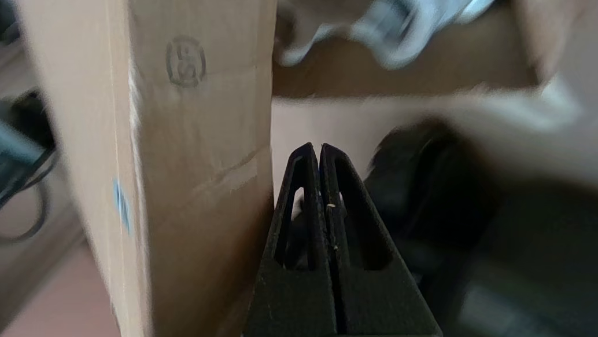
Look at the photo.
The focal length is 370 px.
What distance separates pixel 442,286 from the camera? 0.274m
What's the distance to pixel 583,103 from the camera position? 0.336m
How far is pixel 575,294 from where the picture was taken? 0.276m
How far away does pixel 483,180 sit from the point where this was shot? 0.419m
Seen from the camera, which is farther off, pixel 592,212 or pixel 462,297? pixel 592,212
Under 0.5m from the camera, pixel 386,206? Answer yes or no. yes
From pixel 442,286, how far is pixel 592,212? 0.171m
